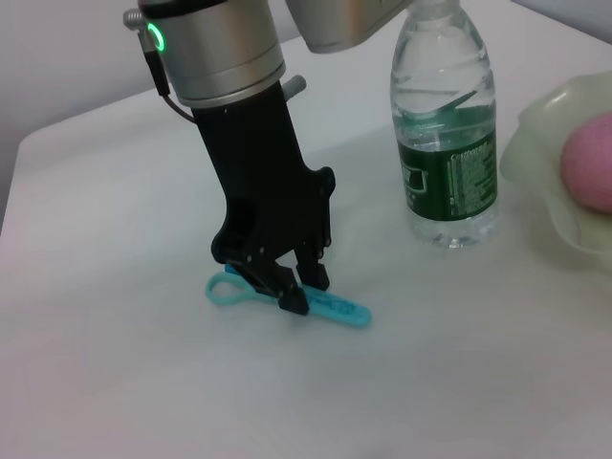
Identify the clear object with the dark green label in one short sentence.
It is a plastic water bottle.
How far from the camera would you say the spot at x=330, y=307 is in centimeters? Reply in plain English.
Depth: 36.1 centimeters.
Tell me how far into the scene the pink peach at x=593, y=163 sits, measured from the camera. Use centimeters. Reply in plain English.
It's roughly 35.4 centimeters from the lens.
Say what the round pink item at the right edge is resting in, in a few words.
A pale green bowl
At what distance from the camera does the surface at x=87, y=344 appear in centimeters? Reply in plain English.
Looks like 39.7 centimeters.
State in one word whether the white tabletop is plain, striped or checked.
Plain
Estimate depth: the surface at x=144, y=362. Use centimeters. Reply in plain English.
37.2 centimeters.
